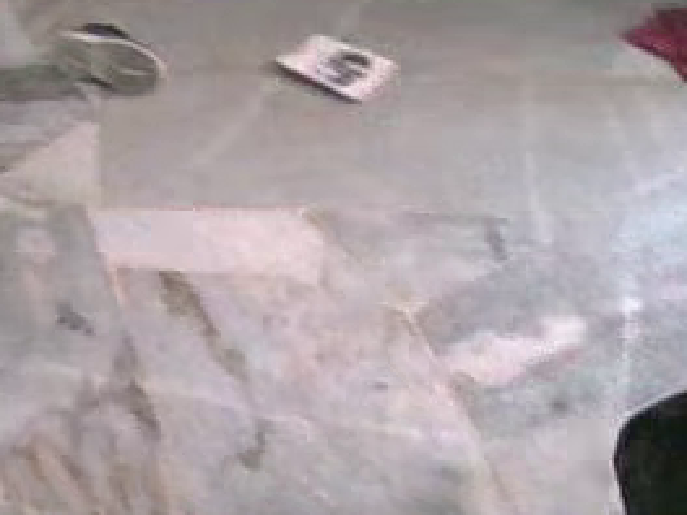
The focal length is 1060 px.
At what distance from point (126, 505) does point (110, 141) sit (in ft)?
1.814

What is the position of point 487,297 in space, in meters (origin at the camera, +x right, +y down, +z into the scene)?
(0.159, 0.048, 1.230)

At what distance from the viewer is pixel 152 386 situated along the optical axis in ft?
3.442

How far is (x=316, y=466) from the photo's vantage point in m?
1.012

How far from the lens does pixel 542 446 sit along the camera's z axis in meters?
1.081

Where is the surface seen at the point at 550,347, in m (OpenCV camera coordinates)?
(0.221, 0.100, 1.189)

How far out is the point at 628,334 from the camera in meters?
1.223

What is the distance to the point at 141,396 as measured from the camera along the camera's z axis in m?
1.035

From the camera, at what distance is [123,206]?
1245 mm

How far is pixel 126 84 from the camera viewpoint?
1429 millimetres

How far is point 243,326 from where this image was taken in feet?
3.719

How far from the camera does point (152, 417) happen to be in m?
1.018

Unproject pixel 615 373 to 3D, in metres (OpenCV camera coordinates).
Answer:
(0.287, 0.127, 1.174)

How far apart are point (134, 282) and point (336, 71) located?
522 millimetres
